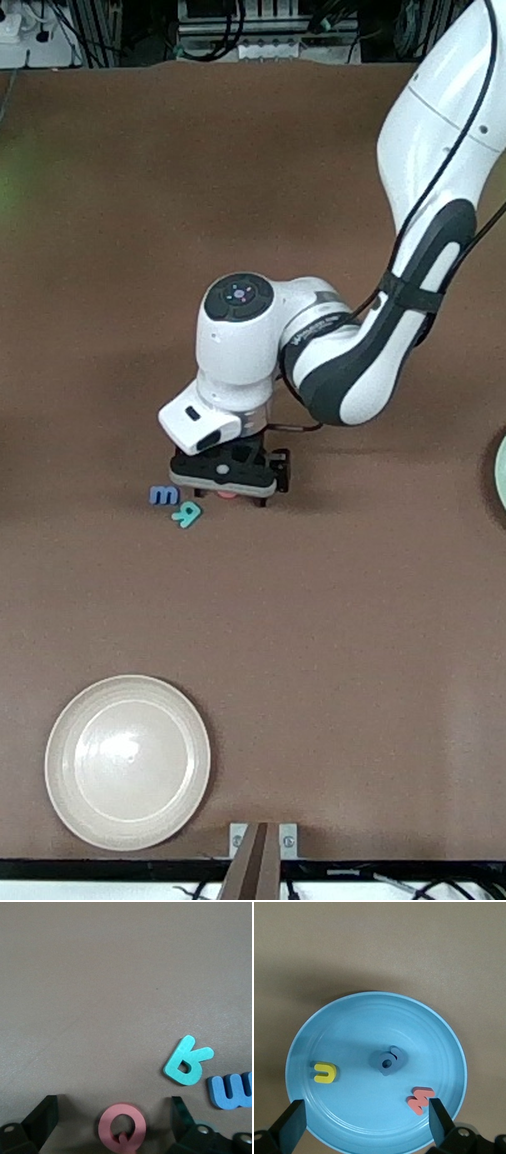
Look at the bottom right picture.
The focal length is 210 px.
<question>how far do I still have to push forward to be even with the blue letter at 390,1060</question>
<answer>7.3 cm.</answer>
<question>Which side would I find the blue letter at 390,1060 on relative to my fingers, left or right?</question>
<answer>Right.</answer>
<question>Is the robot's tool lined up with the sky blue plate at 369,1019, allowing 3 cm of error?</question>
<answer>no</answer>
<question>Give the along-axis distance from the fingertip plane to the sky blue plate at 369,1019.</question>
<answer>Approximately 7.4 cm.</answer>
